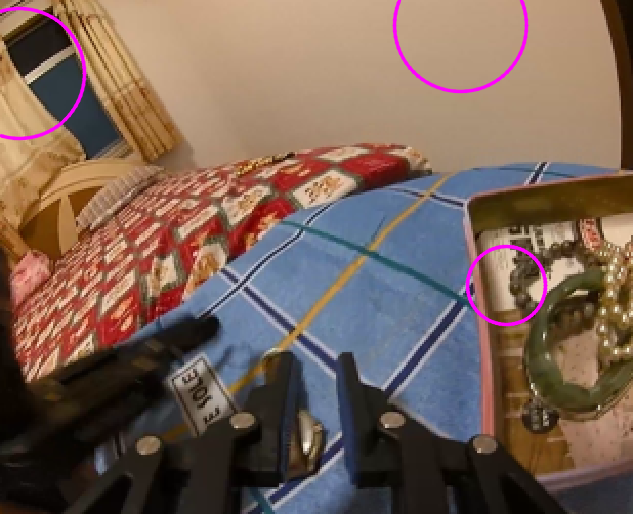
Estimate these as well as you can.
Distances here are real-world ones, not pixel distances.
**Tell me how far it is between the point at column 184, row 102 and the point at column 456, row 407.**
2426 millimetres

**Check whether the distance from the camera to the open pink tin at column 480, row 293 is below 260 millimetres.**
yes

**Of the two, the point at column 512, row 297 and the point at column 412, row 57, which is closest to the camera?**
the point at column 512, row 297

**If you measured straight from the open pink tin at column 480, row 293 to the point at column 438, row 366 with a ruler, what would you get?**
50 millimetres

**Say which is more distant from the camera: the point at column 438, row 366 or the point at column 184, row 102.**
the point at column 184, row 102

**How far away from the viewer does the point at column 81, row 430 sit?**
70 millimetres

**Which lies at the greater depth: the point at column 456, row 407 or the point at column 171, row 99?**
the point at column 171, row 99

